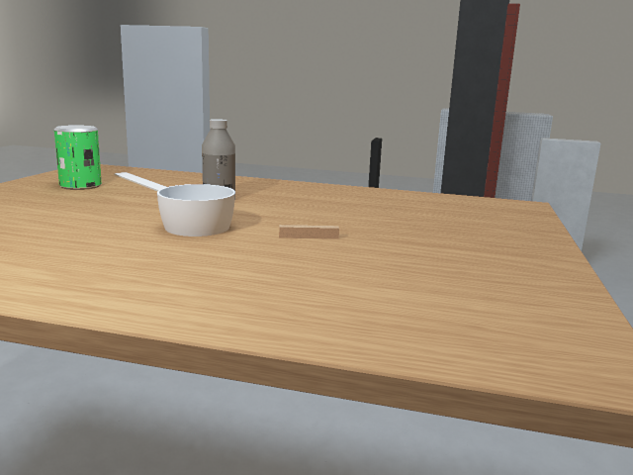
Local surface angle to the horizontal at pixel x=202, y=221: 80 degrees
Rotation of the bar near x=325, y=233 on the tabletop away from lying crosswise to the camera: 4 degrees
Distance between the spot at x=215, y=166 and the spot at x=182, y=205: 0.212m
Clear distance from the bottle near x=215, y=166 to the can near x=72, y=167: 0.212m
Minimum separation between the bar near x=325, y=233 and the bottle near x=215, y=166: 0.216m
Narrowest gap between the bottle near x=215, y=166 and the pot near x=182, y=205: 0.103m
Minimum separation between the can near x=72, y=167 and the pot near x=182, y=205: 0.276m
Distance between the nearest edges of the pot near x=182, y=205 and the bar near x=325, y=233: 0.072m
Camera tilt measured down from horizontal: 17 degrees
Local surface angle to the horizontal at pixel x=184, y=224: 78 degrees
